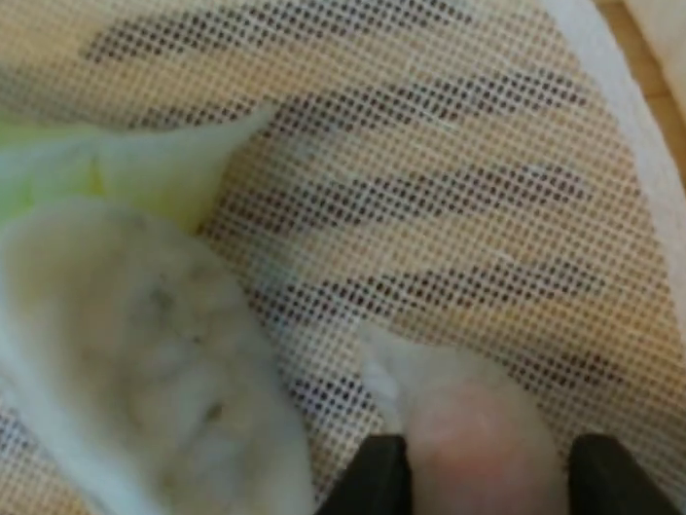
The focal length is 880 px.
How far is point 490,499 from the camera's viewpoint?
0.10 metres

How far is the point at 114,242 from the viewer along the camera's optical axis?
115 mm

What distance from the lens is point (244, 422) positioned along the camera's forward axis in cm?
12.4

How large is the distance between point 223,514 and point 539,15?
8.3 cm

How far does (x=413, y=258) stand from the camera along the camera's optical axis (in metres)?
0.13

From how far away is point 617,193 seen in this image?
0.410 feet

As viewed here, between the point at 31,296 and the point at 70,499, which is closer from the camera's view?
the point at 31,296

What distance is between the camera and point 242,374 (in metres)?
0.12

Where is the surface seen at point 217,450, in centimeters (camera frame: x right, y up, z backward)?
(-1.7, -2.6, -12.3)

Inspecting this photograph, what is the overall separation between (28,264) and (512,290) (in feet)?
0.21

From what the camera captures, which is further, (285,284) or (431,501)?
(285,284)

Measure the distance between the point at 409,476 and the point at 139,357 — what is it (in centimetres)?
3.8

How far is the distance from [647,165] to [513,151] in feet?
0.06

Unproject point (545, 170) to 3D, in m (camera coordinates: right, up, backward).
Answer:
(0.029, 0.013, -0.126)

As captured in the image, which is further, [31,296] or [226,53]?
[226,53]

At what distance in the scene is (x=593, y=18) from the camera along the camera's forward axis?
0.412ft

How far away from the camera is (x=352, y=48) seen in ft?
0.42

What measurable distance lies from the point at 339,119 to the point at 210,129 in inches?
0.79

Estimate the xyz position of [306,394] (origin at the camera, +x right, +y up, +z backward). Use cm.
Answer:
(-0.5, -2.0, -13.0)

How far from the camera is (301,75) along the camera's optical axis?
13.0 centimetres

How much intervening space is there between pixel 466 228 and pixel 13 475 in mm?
75
